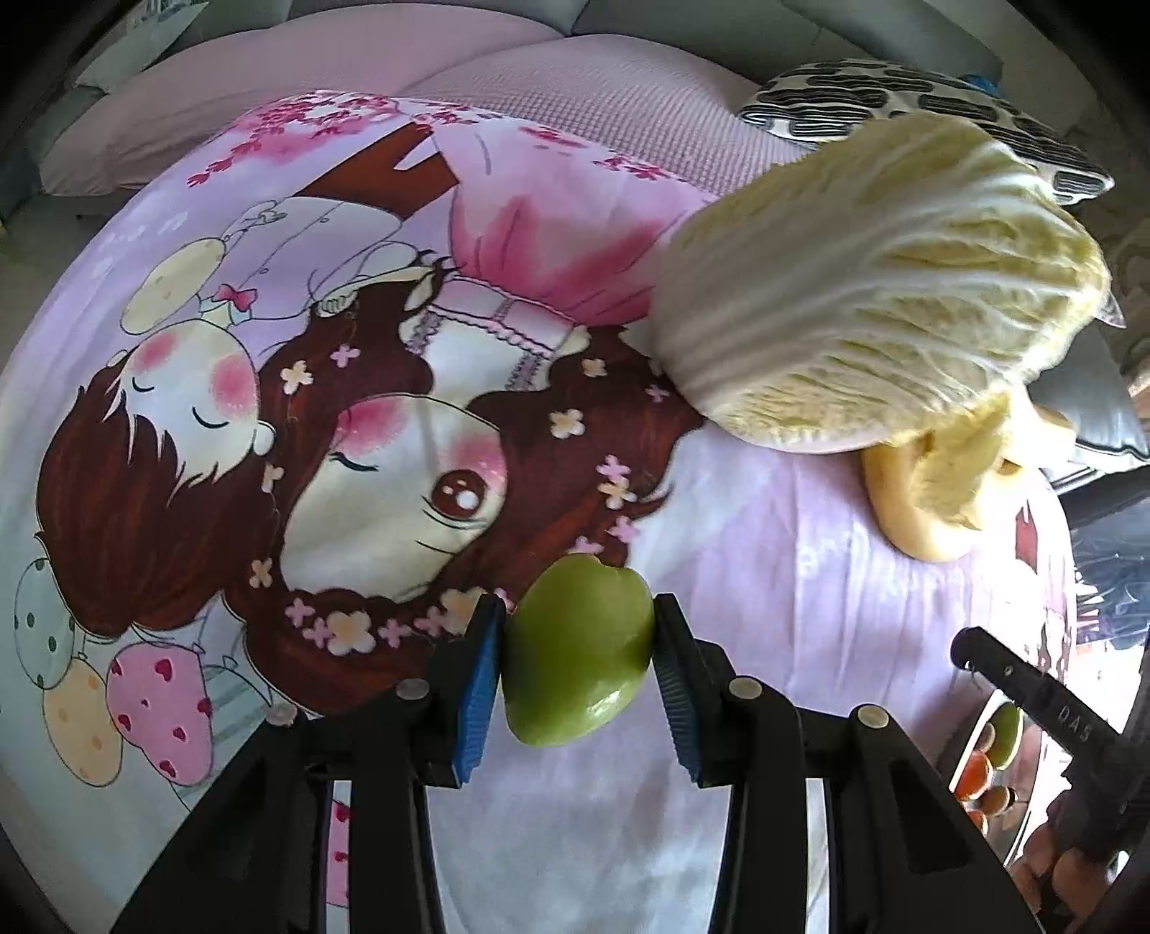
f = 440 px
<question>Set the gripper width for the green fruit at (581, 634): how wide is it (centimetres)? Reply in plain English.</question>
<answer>The green fruit at (581, 634): about 3.4cm.</answer>
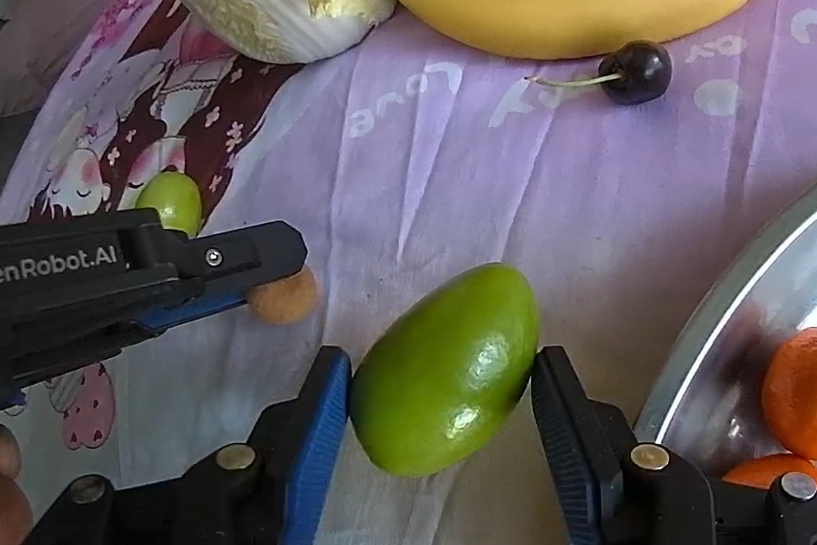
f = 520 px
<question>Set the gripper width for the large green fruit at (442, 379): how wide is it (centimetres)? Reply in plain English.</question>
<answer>The large green fruit at (442, 379): about 3.3cm.</answer>
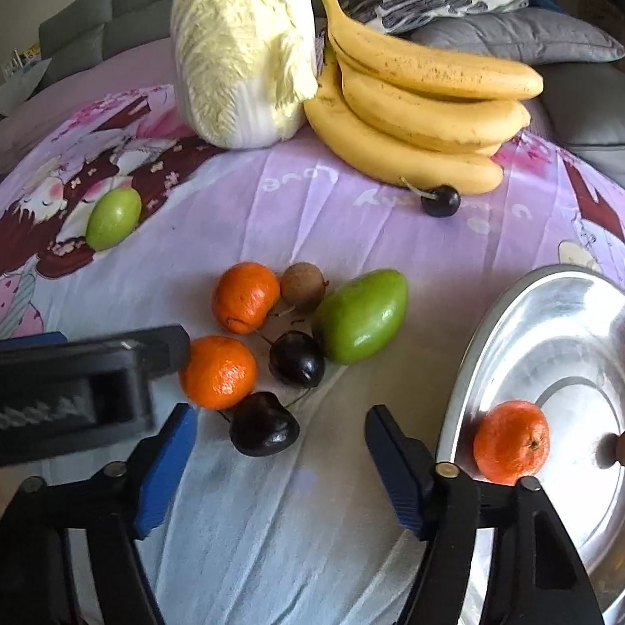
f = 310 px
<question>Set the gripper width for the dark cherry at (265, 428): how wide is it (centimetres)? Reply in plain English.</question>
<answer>The dark cherry at (265, 428): about 2.7cm.</answer>
